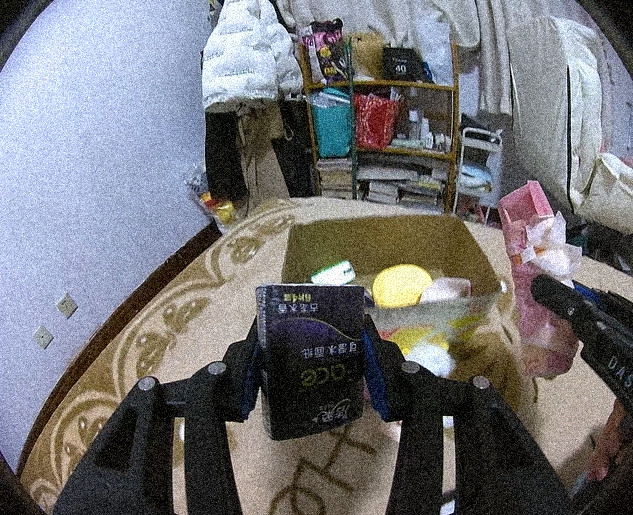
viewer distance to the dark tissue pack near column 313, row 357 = 9 centimetres
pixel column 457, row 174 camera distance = 94 centimetres
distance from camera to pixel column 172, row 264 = 117 centimetres
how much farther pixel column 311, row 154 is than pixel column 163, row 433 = 113 centimetres
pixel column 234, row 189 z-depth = 113 centimetres
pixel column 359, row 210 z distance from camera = 59 centimetres
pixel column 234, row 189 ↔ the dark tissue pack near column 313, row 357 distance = 118 centimetres
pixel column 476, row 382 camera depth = 6 centimetres
